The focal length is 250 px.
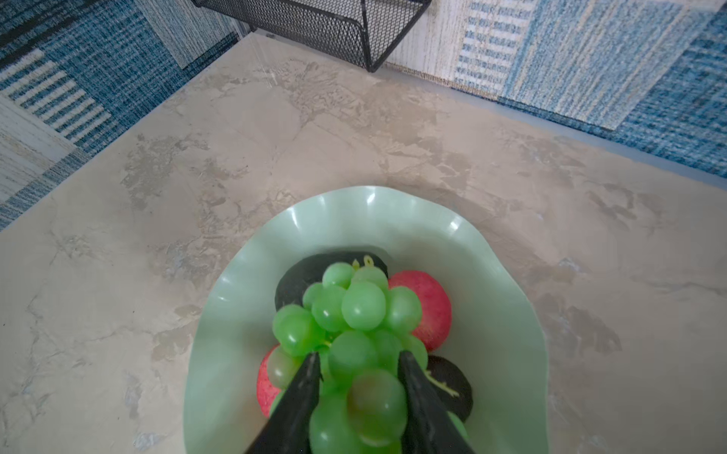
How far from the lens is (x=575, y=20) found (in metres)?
0.256

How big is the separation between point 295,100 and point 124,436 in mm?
392

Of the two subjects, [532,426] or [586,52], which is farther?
[586,52]

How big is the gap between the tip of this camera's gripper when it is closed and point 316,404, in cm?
1.7

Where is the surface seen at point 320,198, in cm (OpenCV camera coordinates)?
(-3.4, -2.0, 21.9)

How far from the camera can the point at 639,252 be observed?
227mm

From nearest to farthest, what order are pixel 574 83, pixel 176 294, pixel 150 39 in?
pixel 176 294 → pixel 574 83 → pixel 150 39

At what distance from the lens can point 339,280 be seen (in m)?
0.143

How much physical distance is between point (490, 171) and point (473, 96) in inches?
5.25

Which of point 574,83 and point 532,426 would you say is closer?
point 532,426

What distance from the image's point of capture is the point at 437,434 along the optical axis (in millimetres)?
60

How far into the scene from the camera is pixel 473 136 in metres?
0.309

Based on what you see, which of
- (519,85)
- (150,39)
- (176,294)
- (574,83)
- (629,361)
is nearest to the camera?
(629,361)

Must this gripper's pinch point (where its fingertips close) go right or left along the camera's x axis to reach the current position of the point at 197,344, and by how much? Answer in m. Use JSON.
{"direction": "left", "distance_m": 0.109}

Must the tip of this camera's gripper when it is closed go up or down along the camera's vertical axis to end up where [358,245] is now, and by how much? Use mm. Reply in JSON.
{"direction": "up", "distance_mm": 32}

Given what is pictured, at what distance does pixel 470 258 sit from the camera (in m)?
0.189

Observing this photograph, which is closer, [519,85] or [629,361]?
[629,361]

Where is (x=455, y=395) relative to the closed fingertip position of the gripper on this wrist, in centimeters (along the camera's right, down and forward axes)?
(6.0, 4.9, 6.4)

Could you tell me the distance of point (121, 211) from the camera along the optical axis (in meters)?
0.327

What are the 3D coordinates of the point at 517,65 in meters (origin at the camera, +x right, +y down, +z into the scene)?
(0.191, -0.181, 0.311)

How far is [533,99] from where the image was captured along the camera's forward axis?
1.067 ft

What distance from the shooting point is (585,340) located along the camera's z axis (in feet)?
0.665

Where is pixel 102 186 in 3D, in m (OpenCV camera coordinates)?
(-0.353, -0.048, 0.351)

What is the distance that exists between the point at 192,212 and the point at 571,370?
1.319 ft

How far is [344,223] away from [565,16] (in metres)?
0.297

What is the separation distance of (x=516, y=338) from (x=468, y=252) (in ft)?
0.194
